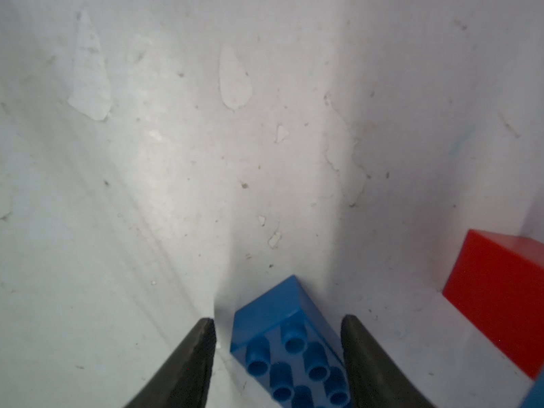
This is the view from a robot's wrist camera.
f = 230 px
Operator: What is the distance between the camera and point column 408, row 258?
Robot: It's 10.1 cm away.
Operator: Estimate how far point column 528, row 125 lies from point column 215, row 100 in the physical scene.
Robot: It comes to 11.8 cm.
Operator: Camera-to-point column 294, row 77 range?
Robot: Point column 294, row 77 sits about 7.7 cm away.
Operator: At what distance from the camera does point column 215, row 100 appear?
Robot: 7.8 cm.
